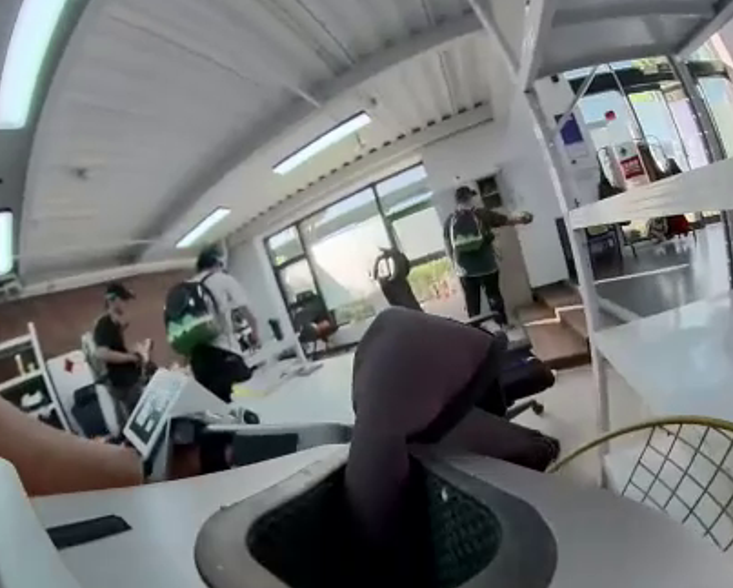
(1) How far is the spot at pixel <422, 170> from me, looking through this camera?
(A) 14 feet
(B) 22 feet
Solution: A
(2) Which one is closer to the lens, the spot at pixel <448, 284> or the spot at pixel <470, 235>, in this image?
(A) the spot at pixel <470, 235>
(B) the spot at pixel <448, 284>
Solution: A
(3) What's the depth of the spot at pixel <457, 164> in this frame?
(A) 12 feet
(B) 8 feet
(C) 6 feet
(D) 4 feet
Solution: A
